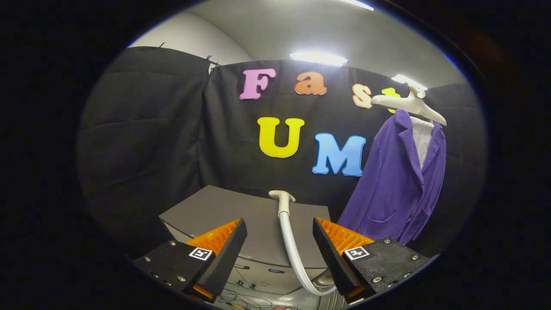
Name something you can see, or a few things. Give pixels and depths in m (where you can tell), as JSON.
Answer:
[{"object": "white hanger", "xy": [408, 105]}, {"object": "purple coat", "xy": [397, 181], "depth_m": 0.321}]

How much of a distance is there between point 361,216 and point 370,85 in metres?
1.070

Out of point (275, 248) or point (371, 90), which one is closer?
point (275, 248)

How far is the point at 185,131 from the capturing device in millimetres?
789

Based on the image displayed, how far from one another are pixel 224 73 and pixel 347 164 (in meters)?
1.199

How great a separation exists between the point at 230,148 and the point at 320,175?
2.158 feet

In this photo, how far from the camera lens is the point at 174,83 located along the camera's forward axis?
58.5 centimetres

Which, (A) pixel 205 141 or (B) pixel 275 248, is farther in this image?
(A) pixel 205 141

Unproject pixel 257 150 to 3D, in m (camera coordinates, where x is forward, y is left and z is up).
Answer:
(0.926, 0.141, 0.077)

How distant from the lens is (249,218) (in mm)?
385

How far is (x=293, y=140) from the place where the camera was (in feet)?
2.943

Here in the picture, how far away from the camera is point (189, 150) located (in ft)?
2.794

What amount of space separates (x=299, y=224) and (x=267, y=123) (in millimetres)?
728

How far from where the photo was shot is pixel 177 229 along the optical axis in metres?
0.264

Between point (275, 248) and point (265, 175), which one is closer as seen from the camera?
point (275, 248)

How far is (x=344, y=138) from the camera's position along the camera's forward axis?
85.6 cm

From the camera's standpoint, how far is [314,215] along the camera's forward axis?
1.394 feet

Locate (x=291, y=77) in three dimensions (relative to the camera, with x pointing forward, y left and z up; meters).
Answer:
(0.839, -0.091, 0.682)
